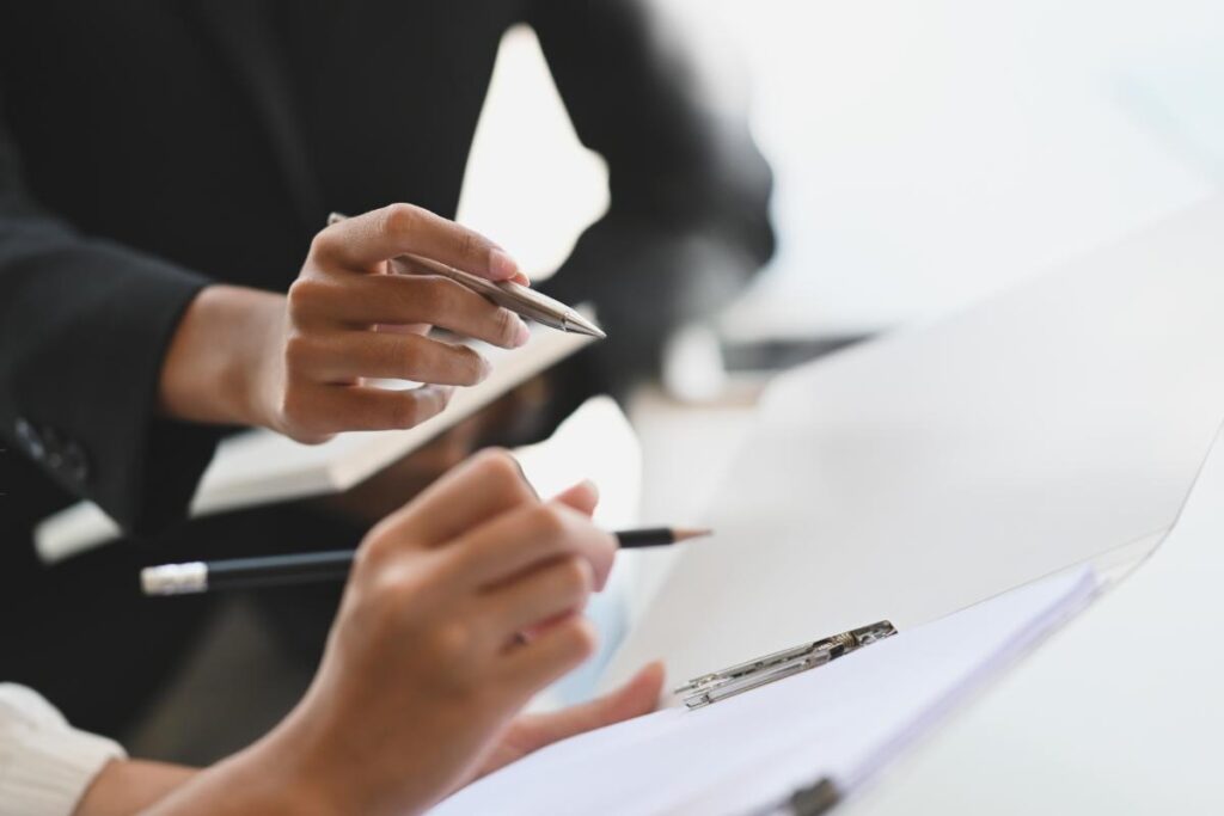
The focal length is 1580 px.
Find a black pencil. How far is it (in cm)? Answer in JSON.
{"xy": [322, 566], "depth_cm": 53.1}
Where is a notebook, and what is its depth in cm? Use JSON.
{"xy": [323, 462], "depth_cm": 53.6}
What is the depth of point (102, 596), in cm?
60.5
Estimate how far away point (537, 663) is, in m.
0.365
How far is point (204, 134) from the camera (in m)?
0.621
